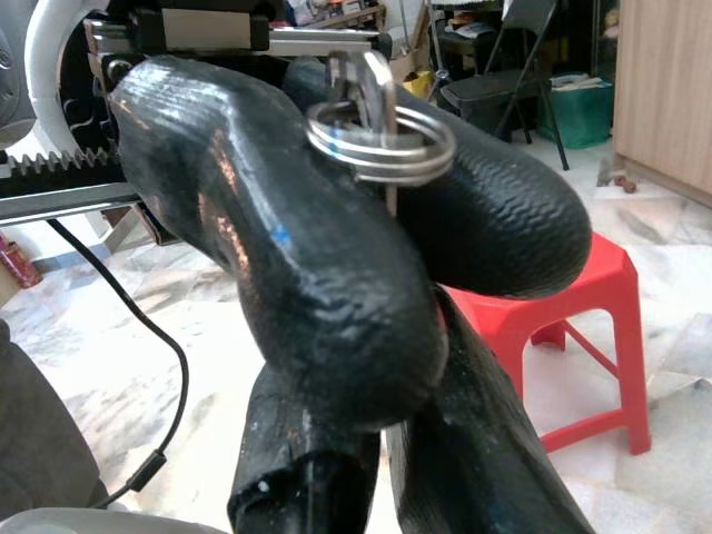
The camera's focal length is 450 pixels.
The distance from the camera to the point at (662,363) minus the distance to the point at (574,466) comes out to 132 millimeters.
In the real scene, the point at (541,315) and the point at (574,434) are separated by 280 millimeters, point to point.
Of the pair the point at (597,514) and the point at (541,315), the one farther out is the point at (597,514).
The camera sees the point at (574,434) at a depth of 787 millimeters.
